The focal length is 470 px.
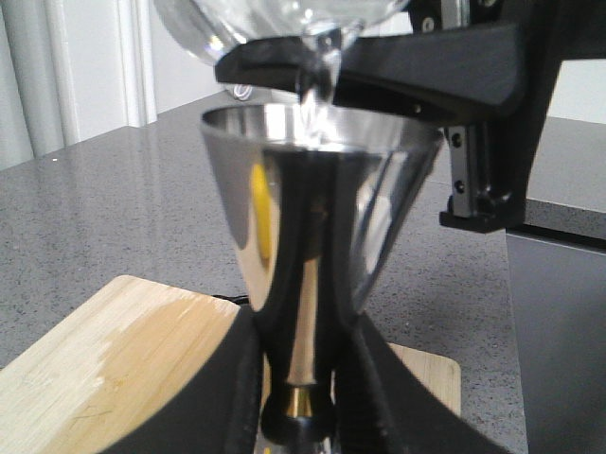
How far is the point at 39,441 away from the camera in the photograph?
25.1cm

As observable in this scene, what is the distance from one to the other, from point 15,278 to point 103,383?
17.7 cm

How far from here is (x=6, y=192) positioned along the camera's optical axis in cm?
55.3

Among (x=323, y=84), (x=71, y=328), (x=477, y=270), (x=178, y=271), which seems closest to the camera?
(x=323, y=84)

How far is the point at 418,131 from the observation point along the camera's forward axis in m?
0.098

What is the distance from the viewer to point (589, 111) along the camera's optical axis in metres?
1.093

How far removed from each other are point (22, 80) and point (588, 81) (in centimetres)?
111.8

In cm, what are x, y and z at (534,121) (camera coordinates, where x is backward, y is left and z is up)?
(-13.7, -6.7, 2.5)

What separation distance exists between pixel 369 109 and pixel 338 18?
1.80 inches

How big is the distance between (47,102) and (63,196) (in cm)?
18.9

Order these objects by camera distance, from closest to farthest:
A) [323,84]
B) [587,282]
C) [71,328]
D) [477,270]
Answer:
[323,84] < [71,328] < [477,270] < [587,282]

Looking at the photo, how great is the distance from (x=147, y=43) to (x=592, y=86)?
0.961 m

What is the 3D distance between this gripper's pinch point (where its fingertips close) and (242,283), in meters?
0.312

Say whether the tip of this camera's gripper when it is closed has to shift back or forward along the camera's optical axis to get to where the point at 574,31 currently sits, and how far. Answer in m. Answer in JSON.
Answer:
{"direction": "forward", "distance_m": 0.024}

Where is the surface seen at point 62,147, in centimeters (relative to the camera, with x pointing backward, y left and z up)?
(-70.4, 36.0, 9.1)

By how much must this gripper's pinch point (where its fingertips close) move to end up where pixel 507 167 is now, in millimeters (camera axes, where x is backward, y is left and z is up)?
(-27, -63, 45)

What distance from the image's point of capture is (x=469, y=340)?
37.6cm

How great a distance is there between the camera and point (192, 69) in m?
0.970

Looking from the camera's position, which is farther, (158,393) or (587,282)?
(587,282)

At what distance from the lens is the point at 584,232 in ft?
2.117

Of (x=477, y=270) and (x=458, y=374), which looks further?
(x=477, y=270)

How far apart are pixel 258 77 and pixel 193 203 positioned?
462mm

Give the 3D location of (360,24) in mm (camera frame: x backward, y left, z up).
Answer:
(-109, -13, 43)

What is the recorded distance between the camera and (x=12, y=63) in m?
0.613

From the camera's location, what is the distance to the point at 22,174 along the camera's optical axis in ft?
1.967

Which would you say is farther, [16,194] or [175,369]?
[16,194]

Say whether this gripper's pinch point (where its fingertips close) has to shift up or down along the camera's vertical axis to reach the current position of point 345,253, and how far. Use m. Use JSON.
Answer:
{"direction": "up", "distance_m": 0.025}
